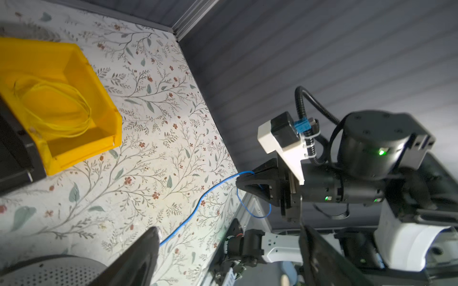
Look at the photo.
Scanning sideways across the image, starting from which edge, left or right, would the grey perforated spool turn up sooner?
left
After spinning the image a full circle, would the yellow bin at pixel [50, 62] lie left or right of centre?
left
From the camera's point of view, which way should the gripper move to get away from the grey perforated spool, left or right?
right
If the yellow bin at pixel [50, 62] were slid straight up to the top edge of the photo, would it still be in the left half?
yes
